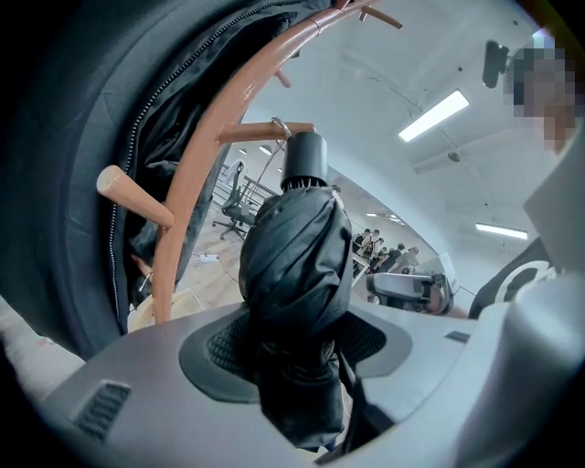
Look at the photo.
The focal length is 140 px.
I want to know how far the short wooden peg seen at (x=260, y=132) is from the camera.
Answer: 0.115 m
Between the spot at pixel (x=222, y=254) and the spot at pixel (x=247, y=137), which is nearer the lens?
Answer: the spot at pixel (x=247, y=137)
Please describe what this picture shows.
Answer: A wide-angle view from a gripper shows a folded black umbrella in front of a wooden coat rack with dark fabric items hanging on it, with an office chair and a group of people in the bright room behind.
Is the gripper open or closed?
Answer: It appears closed around an object.
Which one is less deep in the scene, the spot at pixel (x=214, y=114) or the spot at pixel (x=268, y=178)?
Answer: the spot at pixel (x=214, y=114)
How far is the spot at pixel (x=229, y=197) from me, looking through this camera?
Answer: 2.079 m
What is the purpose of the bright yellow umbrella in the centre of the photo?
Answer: The folded umbrella in the centre is black, not bright yellow.
